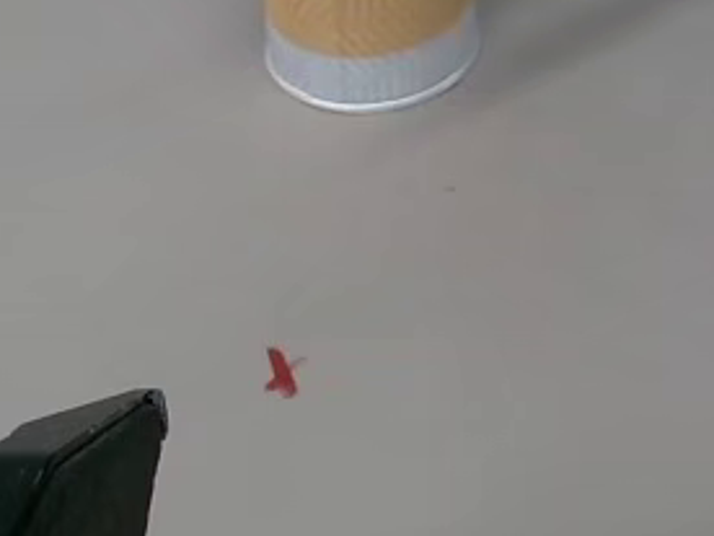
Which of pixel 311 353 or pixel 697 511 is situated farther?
pixel 311 353

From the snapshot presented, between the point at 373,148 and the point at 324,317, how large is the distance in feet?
0.216

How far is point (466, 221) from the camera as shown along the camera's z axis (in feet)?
0.906

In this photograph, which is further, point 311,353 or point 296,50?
point 296,50

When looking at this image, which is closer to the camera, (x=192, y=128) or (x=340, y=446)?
(x=340, y=446)

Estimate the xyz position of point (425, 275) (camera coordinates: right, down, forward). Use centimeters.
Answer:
(1.8, 0.3, 26.3)

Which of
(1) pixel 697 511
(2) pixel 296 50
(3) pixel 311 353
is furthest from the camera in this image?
(2) pixel 296 50

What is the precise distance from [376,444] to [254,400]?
0.032 metres

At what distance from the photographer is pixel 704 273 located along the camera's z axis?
25.4 centimetres

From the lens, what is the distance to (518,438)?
22.4 cm

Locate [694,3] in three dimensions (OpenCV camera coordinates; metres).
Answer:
(0.112, -0.087, 0.339)

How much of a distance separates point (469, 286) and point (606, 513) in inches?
2.89

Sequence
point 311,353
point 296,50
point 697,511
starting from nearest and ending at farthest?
point 697,511
point 311,353
point 296,50

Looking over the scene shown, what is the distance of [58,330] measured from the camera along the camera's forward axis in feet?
0.858

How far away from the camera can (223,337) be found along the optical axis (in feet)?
0.835

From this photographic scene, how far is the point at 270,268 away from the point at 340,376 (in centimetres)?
4.2

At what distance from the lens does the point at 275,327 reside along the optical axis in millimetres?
255

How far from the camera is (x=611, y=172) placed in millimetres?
284

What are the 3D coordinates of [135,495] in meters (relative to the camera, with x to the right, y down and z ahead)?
(-0.020, 0.021, 0.093)

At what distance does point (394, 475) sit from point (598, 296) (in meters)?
0.072

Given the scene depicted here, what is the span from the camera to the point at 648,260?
26.0 cm

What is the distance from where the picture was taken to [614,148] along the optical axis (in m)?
0.291

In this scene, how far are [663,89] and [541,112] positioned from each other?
1.51 inches
